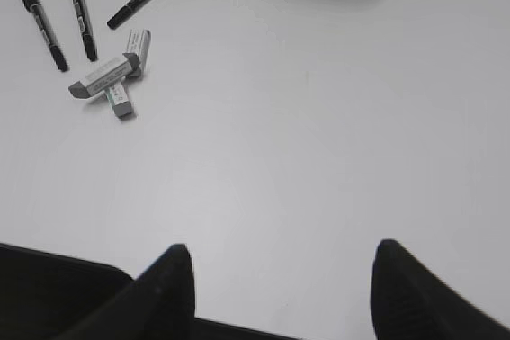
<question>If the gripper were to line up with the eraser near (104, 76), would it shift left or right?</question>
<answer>left</answer>
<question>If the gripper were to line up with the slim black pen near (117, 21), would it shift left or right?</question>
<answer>left</answer>
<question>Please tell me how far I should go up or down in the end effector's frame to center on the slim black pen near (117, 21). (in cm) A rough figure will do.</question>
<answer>up 4</answer>
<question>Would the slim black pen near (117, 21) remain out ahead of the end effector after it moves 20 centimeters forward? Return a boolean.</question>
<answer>True</answer>
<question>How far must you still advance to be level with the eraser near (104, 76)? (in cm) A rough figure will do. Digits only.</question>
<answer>30</answer>
